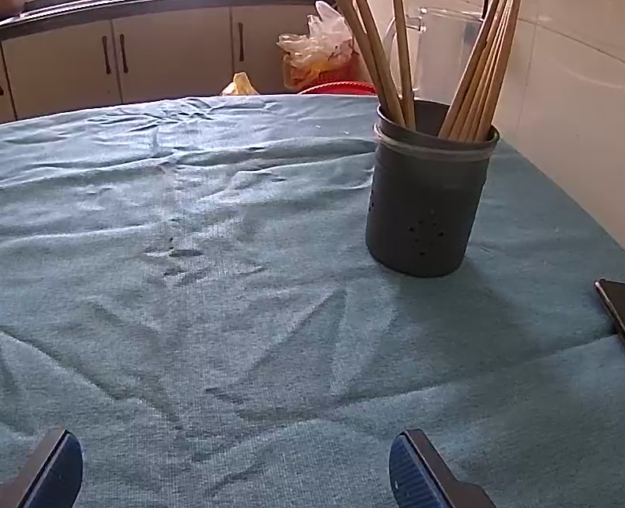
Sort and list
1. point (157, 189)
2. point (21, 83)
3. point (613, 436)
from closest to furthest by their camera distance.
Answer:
point (613, 436), point (157, 189), point (21, 83)

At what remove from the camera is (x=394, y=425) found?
0.731ft

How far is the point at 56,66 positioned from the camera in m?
1.28

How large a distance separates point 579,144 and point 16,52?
4.942ft

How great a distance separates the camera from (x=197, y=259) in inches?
12.52

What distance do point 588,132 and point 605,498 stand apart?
511mm

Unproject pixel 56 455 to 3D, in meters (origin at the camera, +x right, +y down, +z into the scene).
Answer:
(-0.055, 0.043, 0.087)

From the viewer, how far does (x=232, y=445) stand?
0.669ft

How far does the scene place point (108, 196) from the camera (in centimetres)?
38.4

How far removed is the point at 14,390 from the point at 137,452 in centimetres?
8.2

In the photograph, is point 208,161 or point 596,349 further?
point 208,161

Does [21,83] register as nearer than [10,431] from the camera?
No

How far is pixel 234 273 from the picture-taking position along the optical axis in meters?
0.31

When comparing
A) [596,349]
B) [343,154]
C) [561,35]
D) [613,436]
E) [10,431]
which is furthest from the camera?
[561,35]

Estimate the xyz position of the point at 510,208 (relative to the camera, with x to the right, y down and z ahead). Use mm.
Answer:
(186, -45, 423)

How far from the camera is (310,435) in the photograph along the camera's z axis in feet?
0.70

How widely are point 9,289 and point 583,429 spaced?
367mm

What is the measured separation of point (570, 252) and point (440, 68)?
0.27 meters

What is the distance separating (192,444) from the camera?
0.20m

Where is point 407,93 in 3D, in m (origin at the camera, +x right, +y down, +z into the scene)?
(0.065, -0.106, 0.304)

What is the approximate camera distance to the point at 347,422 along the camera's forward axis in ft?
0.73

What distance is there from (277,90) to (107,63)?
556 mm

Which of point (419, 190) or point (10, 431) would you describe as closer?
point (10, 431)
